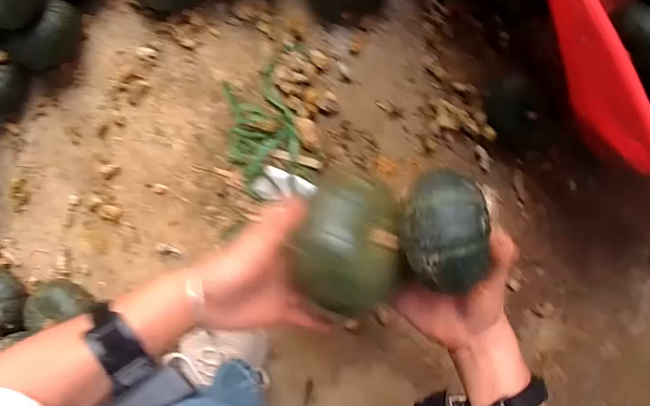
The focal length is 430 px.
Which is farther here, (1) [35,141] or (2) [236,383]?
(1) [35,141]

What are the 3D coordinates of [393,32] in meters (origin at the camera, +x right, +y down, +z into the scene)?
(0.090, -0.204, 0.500)

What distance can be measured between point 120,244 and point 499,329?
1.511ft

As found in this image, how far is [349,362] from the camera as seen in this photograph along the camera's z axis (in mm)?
540

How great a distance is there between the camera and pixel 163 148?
51.1 centimetres

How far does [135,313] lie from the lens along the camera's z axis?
29.2cm

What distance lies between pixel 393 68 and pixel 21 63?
475mm

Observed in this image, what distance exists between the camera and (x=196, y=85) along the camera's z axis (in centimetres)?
50.3

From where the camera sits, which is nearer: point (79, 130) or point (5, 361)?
point (5, 361)

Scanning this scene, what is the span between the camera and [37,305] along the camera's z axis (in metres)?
0.46

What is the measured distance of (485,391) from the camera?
32.5cm

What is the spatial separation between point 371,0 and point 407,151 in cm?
18.5

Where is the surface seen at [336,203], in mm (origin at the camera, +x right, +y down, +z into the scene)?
(8, 1, 310)

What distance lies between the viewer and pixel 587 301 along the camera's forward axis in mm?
544

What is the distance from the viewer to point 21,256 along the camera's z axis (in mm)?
514

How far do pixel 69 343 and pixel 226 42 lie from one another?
0.39m

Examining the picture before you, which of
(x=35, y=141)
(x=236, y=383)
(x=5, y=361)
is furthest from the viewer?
(x=35, y=141)

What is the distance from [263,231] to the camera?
0.31 metres

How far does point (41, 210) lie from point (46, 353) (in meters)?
0.34

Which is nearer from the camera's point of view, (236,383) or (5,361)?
(5,361)

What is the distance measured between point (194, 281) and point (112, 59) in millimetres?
358

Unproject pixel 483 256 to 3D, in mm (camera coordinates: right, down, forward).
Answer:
(101, 35, 260)

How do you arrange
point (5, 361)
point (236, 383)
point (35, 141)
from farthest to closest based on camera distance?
point (35, 141), point (236, 383), point (5, 361)
